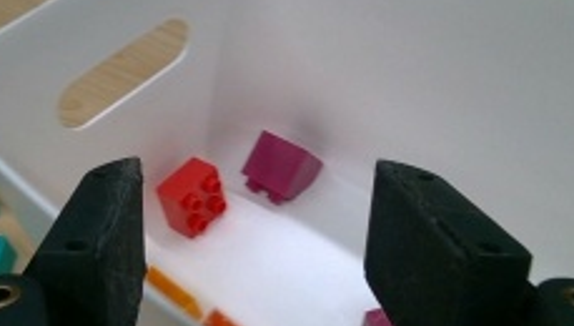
Measured in 3D, the distance from the red brick at pixel [191, 194] to the magenta brick at pixel [281, 164] is 5.5 centimeters.
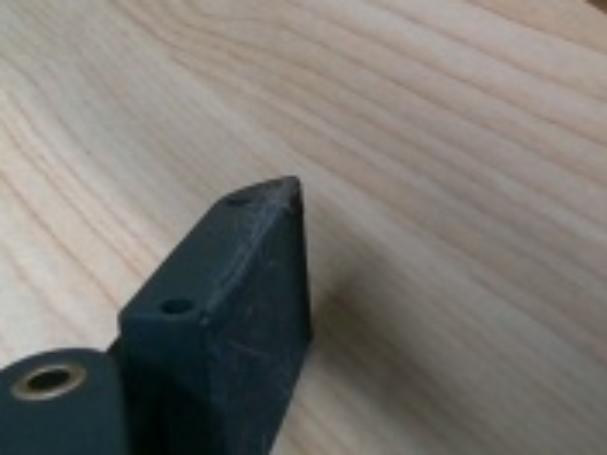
Measured in 3D, the distance from pixel [187, 115] to pixel [567, 98] is 6.3 centimeters.
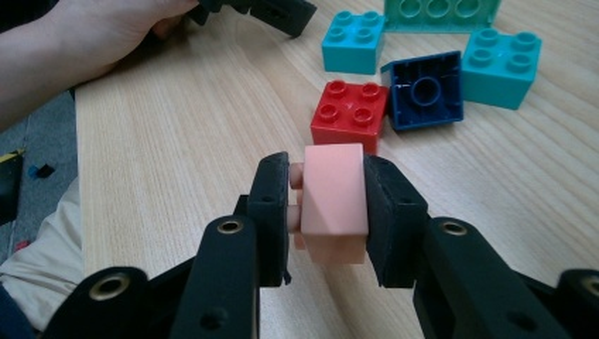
Measured in 3D, the distance from pixel [43, 318] to the red brick at pixel [352, 115] is 24.6 centimeters.
